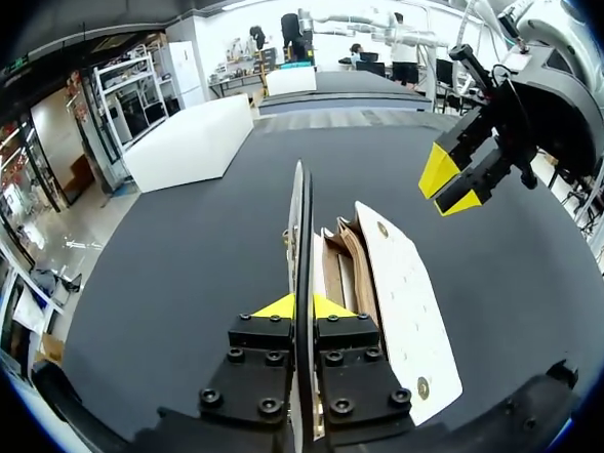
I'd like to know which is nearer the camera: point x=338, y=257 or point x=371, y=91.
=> point x=338, y=257
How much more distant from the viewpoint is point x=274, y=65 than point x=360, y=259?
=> 141.6 inches
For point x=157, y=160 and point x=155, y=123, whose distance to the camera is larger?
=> point x=155, y=123
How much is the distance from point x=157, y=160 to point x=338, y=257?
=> 22.1 inches
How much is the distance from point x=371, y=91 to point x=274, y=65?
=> 154.7 inches
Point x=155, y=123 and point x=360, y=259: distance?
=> 148.4 inches
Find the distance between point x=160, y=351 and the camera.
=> 8.9 inches
